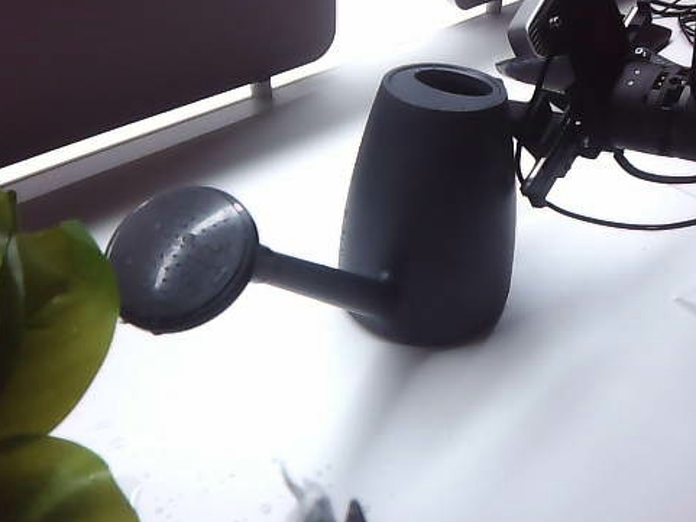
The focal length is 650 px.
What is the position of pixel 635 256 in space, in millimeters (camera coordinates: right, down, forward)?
(245, -4, 543)

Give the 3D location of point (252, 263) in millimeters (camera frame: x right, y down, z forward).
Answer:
(-46, 1, 324)

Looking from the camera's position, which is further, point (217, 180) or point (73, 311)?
point (217, 180)

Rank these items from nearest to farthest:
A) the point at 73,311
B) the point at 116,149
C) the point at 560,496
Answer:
the point at 73,311 → the point at 560,496 → the point at 116,149

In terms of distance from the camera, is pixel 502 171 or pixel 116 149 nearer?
pixel 502 171

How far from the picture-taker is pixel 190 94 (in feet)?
2.212

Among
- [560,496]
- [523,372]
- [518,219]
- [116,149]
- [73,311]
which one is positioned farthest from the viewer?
[116,149]

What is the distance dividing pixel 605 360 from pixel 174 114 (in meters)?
0.504

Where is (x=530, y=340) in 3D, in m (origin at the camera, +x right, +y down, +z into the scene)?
(0.134, 0.059, 0.475)

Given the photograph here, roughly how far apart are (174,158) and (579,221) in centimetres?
39.0

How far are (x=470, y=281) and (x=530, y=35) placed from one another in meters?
0.161

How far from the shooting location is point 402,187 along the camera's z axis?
0.404m

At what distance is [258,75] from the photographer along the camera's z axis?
2.345 feet

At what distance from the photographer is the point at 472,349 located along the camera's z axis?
47.0 centimetres

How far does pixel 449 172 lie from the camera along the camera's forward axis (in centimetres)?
39.6

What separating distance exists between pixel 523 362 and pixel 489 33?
575mm

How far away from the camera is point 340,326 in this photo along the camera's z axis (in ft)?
1.601

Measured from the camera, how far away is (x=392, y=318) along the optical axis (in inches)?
17.93

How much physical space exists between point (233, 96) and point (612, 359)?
0.497 m

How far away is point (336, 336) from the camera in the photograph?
48.1cm

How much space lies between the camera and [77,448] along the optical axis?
0.546 feet

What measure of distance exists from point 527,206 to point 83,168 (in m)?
0.418

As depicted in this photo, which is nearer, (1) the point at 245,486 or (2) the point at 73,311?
(2) the point at 73,311
